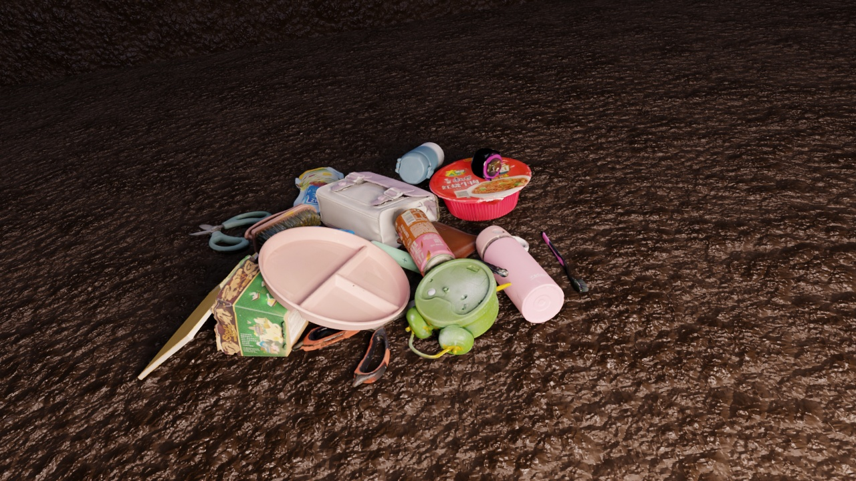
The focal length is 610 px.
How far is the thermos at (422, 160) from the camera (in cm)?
124.9
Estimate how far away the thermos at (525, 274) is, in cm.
93.6
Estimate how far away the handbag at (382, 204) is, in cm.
115.6
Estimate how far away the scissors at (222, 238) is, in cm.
123.8
